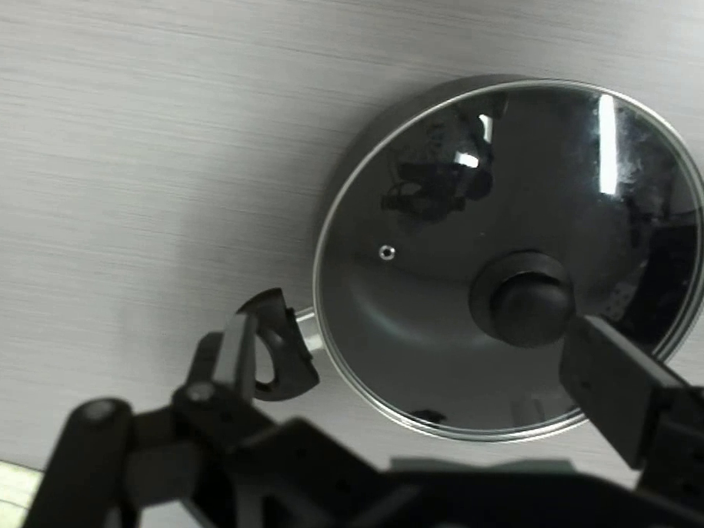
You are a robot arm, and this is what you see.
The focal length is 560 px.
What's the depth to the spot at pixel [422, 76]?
Approximately 430 mm.

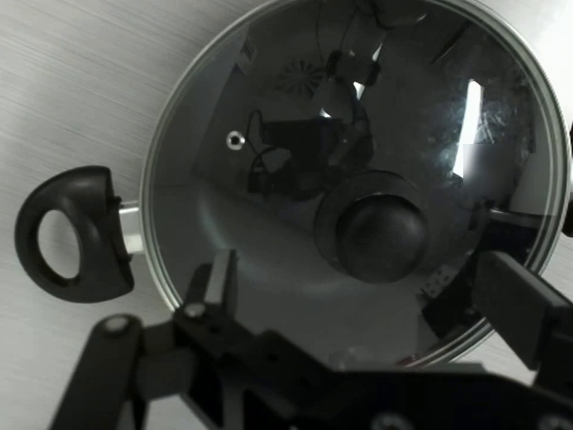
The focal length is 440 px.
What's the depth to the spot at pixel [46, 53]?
Approximately 319 mm.

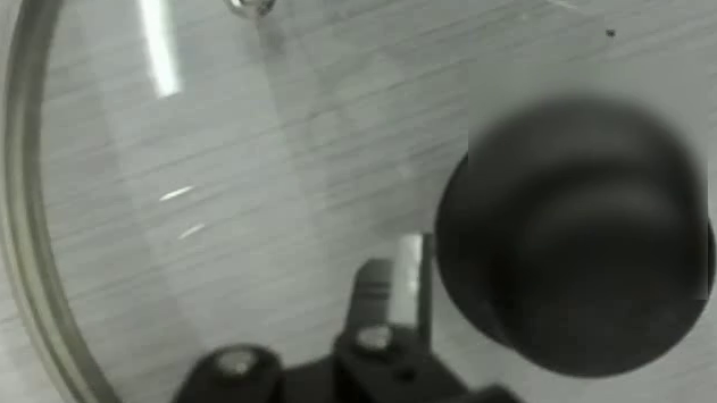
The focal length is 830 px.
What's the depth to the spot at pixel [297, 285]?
Approximately 227 mm.

